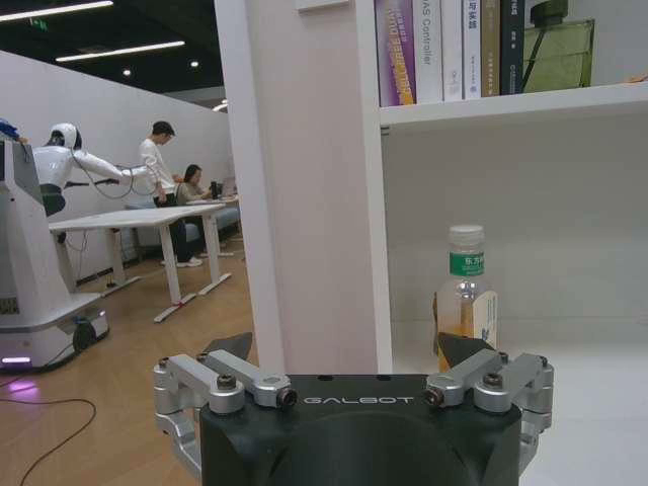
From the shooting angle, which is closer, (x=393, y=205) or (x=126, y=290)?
(x=393, y=205)

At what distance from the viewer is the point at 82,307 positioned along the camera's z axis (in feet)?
8.075

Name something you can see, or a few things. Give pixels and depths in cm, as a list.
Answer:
- juice bottle (467, 294): 47.1 cm

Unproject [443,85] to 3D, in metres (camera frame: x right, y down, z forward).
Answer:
(0.140, -0.190, 0.461)

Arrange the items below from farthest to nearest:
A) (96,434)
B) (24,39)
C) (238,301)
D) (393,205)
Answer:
(24,39) → (238,301) → (96,434) → (393,205)

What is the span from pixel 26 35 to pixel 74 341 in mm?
6156

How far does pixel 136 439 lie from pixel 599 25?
1936 mm

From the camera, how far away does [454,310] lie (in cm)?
48.2

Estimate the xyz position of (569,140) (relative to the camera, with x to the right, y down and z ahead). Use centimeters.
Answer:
(38.2, -16.9, 61.2)

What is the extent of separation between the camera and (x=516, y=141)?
624 mm

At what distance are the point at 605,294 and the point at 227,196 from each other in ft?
15.107

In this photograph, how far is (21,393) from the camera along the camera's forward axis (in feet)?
6.782

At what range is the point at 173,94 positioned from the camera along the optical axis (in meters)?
6.291

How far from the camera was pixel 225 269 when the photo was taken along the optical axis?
4.167 m

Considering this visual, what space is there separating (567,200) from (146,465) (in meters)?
1.626

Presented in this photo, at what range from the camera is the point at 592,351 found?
1.850 ft

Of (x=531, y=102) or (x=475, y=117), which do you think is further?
(x=475, y=117)

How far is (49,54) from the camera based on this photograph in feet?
20.217
